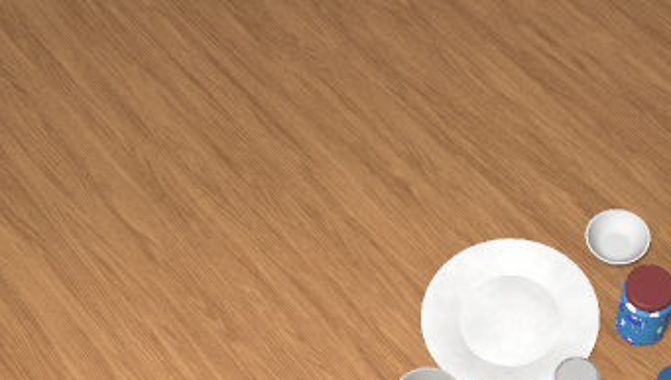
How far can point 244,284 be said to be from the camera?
1.403m

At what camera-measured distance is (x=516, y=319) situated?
1309 millimetres

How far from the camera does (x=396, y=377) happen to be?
1293 millimetres

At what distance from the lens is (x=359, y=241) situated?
4.644ft

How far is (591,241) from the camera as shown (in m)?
1.345
